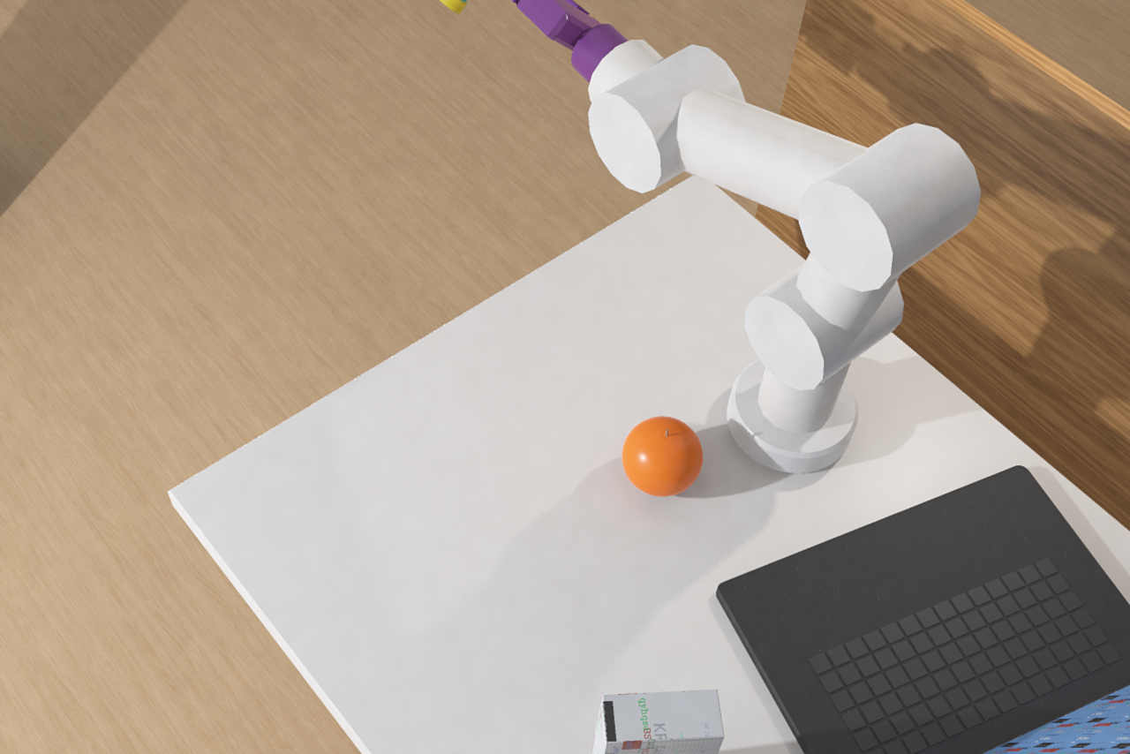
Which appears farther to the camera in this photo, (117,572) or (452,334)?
(117,572)

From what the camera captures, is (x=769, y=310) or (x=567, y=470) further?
(x=567, y=470)

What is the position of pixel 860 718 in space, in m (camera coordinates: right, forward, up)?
(0.256, 1.157, -0.295)

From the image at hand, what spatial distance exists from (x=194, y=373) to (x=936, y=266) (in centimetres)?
143.9

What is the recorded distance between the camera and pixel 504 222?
8.871ft

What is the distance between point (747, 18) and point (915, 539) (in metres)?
2.100

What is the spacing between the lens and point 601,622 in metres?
1.212

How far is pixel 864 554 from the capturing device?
1253 millimetres

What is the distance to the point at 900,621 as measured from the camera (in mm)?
1213

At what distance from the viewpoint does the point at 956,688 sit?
117.8 centimetres

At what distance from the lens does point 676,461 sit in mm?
1242

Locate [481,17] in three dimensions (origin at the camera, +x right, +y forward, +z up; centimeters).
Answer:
(-19.2, 307.4, 82.8)

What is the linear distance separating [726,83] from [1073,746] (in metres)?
0.618

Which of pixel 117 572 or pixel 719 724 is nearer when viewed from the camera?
pixel 719 724

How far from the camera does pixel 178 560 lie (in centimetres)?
222.6

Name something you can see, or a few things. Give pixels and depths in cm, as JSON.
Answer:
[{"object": "laptop", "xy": [945, 631], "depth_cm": 120.9}]

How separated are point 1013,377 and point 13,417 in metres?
1.717

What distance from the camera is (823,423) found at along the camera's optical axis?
4.276ft
